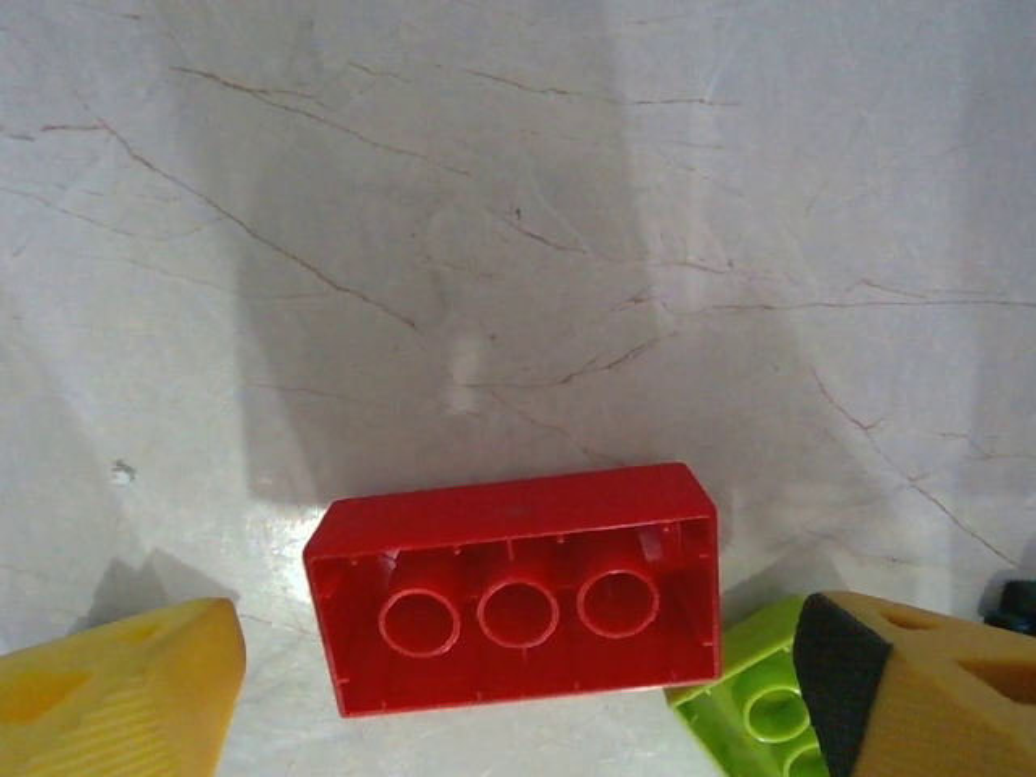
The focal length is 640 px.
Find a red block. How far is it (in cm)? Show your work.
Location: (570, 583)
Endpoints: (315, 608), (715, 570)
Apparent size = √((715 - 315)² + (608 - 570)²) = 402 px
Actual size ≈ 6.3 cm
Depth = focal length × actual size / apparent size = 640 × 6.3 / 402 = 10.0 cm
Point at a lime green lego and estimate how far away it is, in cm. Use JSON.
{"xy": [750, 719], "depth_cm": 11.8}
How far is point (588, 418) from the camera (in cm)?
11.5
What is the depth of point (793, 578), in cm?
12.4
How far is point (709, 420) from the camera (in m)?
0.115
